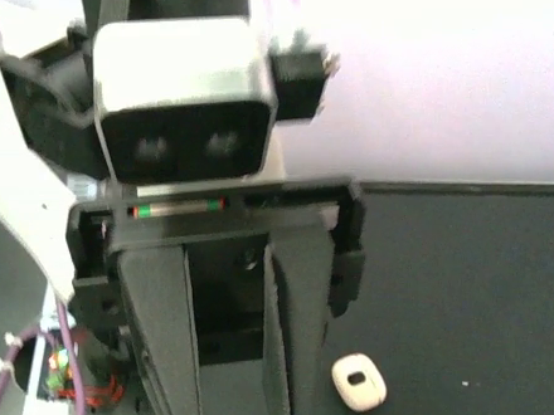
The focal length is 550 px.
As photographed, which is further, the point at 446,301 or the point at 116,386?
the point at 446,301

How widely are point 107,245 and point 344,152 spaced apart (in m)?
0.649

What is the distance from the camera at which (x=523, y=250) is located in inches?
28.27

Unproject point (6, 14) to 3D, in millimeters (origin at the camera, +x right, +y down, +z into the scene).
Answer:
(-166, -119, 327)

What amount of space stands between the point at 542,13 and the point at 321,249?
24.84 inches

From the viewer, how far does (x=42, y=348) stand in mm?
519

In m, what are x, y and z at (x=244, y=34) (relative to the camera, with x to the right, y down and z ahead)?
(-0.008, -0.041, 0.131)

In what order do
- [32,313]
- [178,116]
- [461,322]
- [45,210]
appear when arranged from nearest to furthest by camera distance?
1. [178,116]
2. [45,210]
3. [32,313]
4. [461,322]

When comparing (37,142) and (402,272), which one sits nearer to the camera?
(37,142)

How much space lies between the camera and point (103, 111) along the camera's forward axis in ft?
0.383

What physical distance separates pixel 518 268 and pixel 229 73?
65.7 centimetres

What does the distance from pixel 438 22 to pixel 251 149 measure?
0.589m

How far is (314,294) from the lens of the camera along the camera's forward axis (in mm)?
166

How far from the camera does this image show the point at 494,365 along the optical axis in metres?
0.592

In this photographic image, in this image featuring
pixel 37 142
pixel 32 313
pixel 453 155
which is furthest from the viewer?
pixel 453 155

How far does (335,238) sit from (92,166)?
13.2 cm

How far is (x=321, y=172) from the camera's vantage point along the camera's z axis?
814mm

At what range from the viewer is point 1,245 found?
0.599m

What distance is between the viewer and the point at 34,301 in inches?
22.00

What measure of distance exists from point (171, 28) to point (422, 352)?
533mm

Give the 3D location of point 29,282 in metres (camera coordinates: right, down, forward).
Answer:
(-0.268, 0.081, 0.572)

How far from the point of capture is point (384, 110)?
2.445 ft

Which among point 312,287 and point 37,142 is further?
point 37,142
